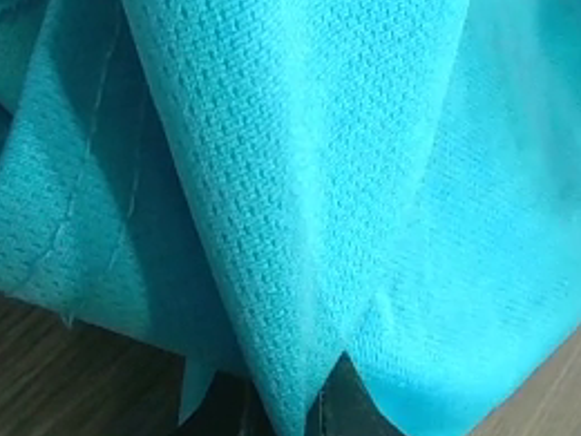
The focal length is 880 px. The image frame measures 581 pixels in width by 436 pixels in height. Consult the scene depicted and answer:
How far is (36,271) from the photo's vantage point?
0.119 meters

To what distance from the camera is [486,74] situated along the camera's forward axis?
20.7 cm

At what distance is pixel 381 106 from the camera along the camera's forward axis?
131 millimetres

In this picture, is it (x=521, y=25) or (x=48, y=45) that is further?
(x=521, y=25)

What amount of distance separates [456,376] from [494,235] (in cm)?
3.6

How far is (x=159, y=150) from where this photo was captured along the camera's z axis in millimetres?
119

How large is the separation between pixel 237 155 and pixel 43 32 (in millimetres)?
33

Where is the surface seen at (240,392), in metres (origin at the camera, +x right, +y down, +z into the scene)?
(-0.006, 0.022, 0.109)

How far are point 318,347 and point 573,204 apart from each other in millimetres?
129

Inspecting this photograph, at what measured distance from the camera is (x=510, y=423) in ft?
0.855

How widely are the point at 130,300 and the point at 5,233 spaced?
0.061ft

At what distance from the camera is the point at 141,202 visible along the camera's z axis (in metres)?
0.120

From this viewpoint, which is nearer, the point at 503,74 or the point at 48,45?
the point at 48,45

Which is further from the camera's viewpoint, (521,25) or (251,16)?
(521,25)

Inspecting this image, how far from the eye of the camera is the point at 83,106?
4.68 inches

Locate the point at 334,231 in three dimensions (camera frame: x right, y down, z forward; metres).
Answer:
(0.006, 0.002, 0.124)

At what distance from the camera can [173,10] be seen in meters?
0.102

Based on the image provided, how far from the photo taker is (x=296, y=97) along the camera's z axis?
0.376ft

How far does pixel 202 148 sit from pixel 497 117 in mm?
119

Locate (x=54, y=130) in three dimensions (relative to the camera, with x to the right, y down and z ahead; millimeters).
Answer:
(-31, -12, 118)

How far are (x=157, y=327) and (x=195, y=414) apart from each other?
23mm
